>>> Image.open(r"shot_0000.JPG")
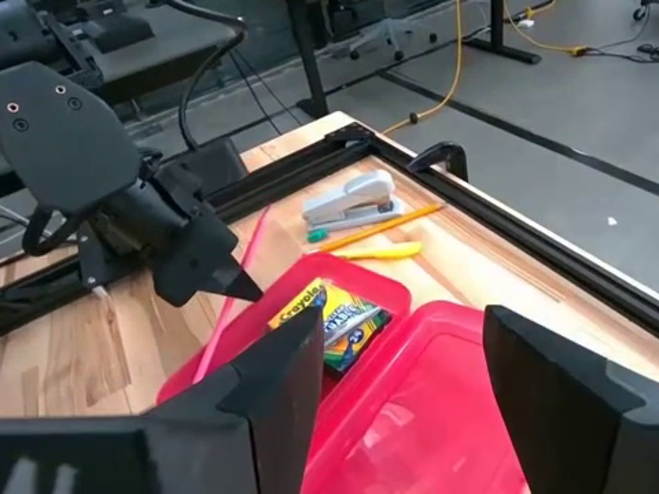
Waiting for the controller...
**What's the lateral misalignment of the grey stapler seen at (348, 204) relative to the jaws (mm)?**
34 mm to the left.

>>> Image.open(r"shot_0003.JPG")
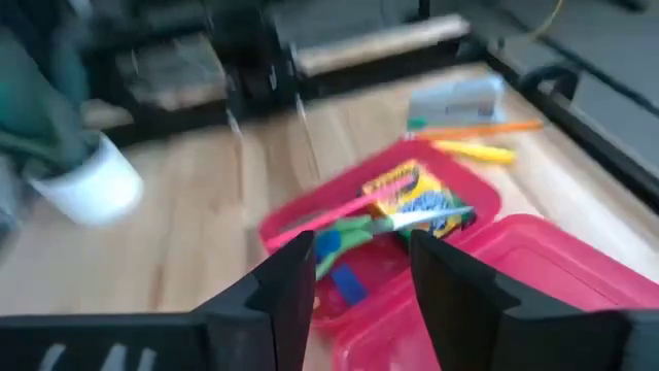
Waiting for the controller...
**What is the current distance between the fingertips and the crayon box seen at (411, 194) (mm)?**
~245 mm.

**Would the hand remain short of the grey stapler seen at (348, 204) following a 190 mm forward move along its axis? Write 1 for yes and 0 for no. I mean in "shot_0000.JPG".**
1

